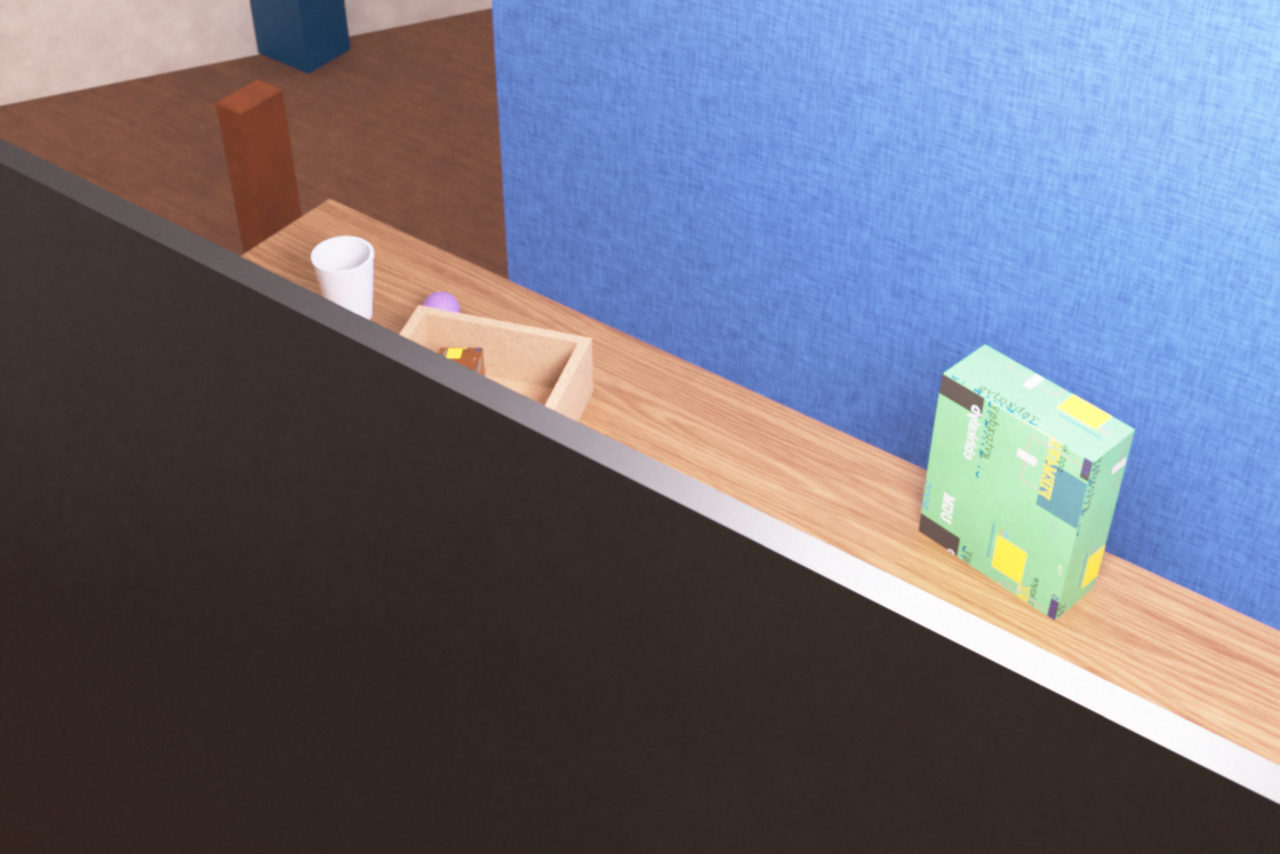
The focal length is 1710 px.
Input: Out of the box near (1022, 480) and the cup near (346, 273), which is closer in?
Output: box
Input: The cup near (346, 273) is how far from the box near (1022, 480) (m)? Round it.
Output: 0.8
Input: Looking at this photo, what's the depth of the surface at (1074, 511) (m)? Round it.
Output: 1.5
Input: What is the Euclidean distance between the surface at (1079, 593) and the surface at (1114, 517) (m)? Round it.
Output: 0.5
Input: So how far is the surface at (1068, 533) from the surface at (487, 485) (m)? Round it.
Output: 0.7
Input: Compute the depth of the surface at (1079, 593) in camera coordinates. Report lengths in m. Round it.
Output: 1.6
Input: how far is the surface at (703, 88) from the surface at (816, 50) in real life
Report lengths in m. Round it.
Output: 0.2
